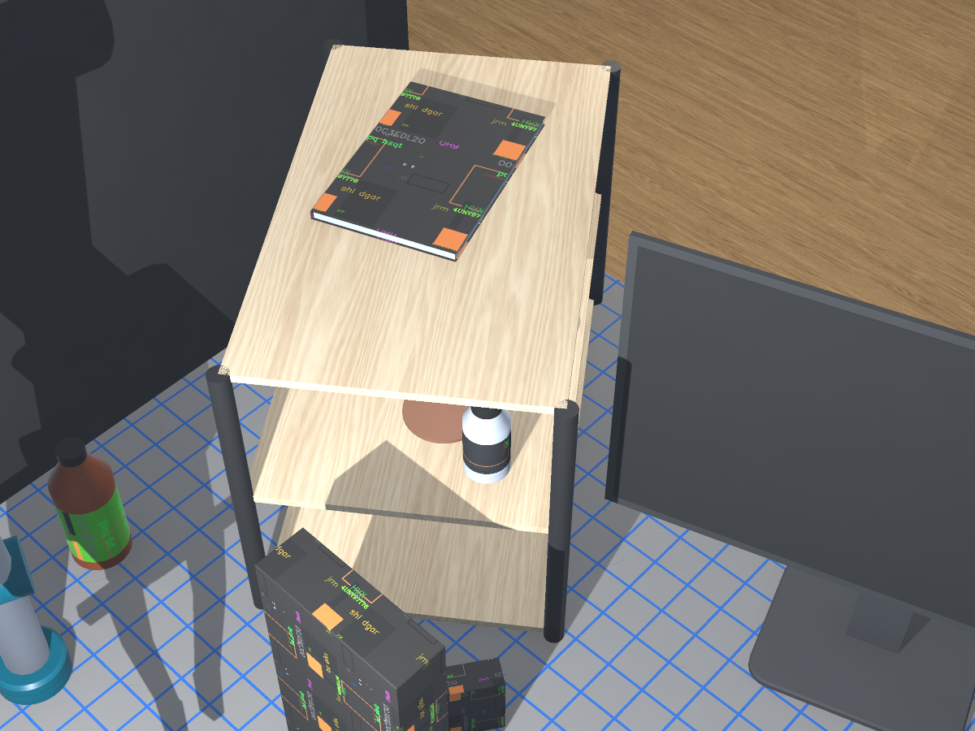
depth at the bottle at <486, 443> (metres) ... 1.4
depth at the book at <430, 170> (metres) ... 1.5
depth at the box at <476, 696> (metres) ... 1.4
depth at pixel <64, 494> (metres) ... 1.5
